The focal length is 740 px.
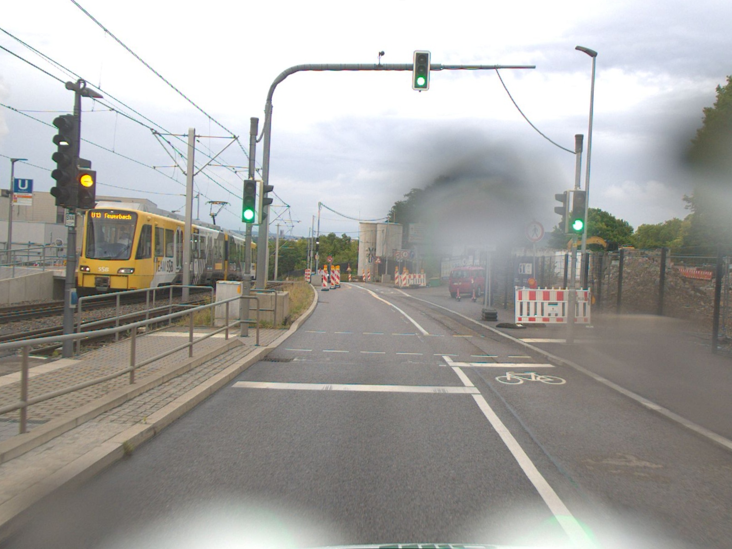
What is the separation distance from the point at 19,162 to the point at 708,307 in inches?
1031

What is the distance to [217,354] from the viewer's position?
37.5 ft

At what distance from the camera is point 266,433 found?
22.4 ft

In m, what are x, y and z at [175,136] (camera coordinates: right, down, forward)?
(-8.68, -6.01, 34.13)

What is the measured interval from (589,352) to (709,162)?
6788 centimetres

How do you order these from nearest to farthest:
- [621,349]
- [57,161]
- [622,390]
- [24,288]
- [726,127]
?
[622,390], [57,161], [621,349], [24,288], [726,127]

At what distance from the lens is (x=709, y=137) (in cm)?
7260

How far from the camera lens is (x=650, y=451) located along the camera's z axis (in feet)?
20.7

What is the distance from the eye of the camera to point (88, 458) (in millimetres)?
5495

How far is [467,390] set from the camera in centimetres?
951

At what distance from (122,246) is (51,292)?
3.12m

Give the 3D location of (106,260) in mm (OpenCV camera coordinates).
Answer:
(-9960, -534, 28855)

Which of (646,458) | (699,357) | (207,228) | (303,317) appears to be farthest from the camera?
(207,228)

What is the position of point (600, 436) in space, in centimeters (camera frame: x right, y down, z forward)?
(221, 146, 690)

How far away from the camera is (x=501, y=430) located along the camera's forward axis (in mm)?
7186

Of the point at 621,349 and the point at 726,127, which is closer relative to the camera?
the point at 621,349

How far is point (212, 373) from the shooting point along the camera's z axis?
389 inches

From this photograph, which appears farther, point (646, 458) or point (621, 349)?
point (621, 349)

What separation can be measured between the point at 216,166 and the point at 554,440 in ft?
96.8

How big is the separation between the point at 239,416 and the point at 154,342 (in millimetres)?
7268

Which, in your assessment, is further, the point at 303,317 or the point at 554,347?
the point at 303,317

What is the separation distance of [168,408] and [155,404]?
287 millimetres

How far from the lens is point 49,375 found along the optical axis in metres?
10.5
